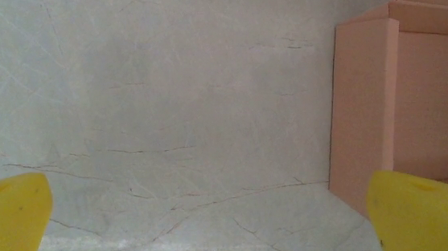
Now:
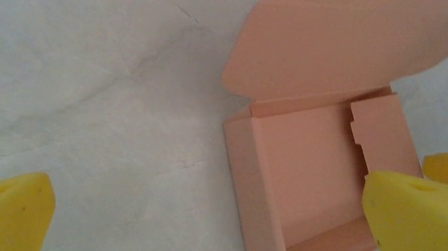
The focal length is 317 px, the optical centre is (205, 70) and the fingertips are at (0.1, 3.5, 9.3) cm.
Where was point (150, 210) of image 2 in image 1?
[241, 81]
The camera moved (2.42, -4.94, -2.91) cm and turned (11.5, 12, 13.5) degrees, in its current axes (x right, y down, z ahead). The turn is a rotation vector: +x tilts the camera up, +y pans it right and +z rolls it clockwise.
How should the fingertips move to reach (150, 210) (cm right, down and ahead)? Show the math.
In image 1: (241, 81)
Lens distortion: small
Corrected for the turn = (241, 81) rotated by (-11.5, -12, -13.5) degrees = (184, 144)
Parallax in y = 144 - 210 = -66 px
Pixels from centre = 144 - 70 = 74 px
Depth = (focal length × move down - pixels from centre × move ahead) / parallax = (317 × (-4.94) - 74 × (-2.91)) / (-66) = (-1565.98 - (-215.34)) / (-66) = -1350.64 / (-66) = 20.5 cm
Right of the camera = (x - centre x) × depth / focal length = (150 - 205) × 20.5 / 317 = -3.6 cm
Down from the camera = (y - centre y) × depth / focal length = (210 - 70) × 20.5 / 317 = 9.1 cm
From the fingertips = (right, down, depth) - fingertips = (-3.6, 9.1, 20.5) - (0.1, 3.5, 9.3) = (-3.7, 5.6, 11.2) cm
Would closing now pinch that exact spot? no
